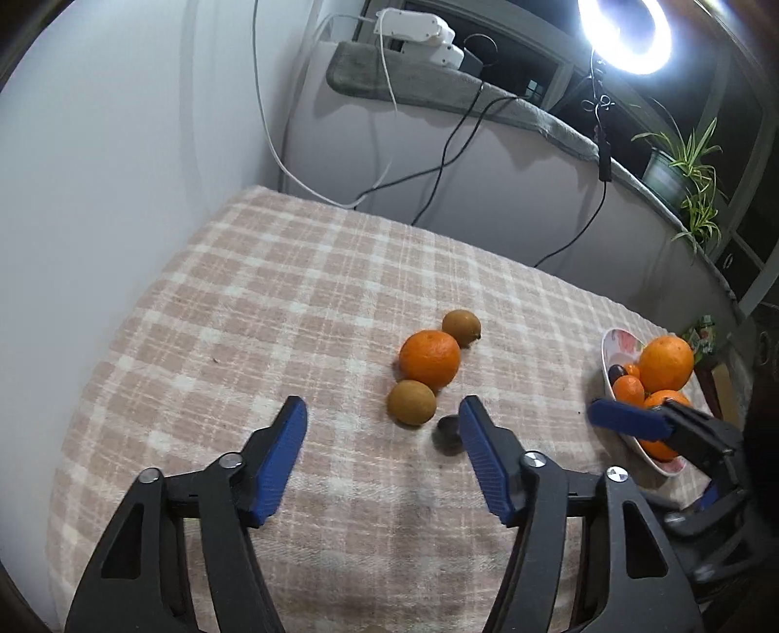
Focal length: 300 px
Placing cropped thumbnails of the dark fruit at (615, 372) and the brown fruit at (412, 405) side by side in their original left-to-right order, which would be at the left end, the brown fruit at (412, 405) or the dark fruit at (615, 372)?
the brown fruit
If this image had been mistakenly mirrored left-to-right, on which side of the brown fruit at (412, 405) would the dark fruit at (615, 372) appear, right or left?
left
